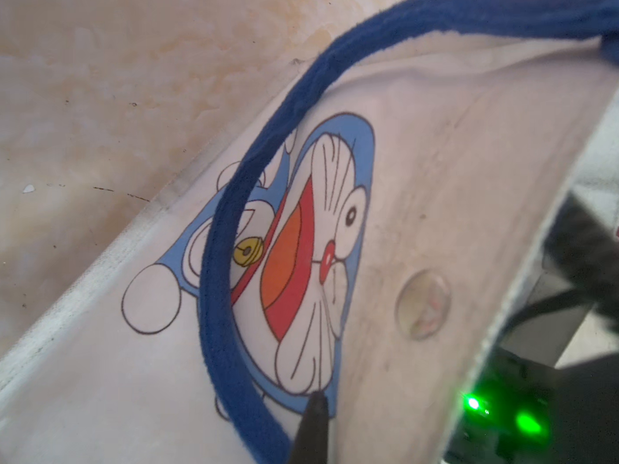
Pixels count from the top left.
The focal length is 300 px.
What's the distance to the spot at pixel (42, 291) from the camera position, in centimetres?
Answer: 24.8
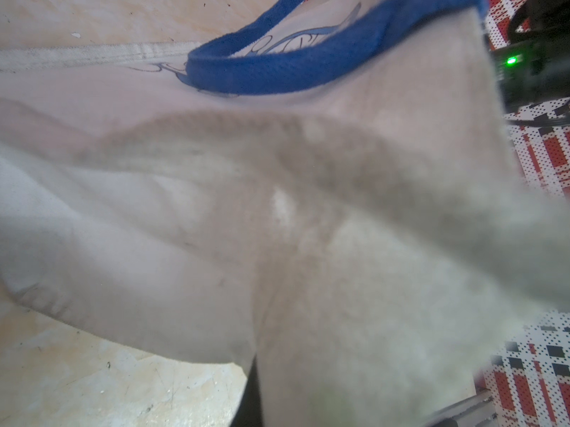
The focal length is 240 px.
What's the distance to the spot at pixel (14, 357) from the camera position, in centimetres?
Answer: 16.2
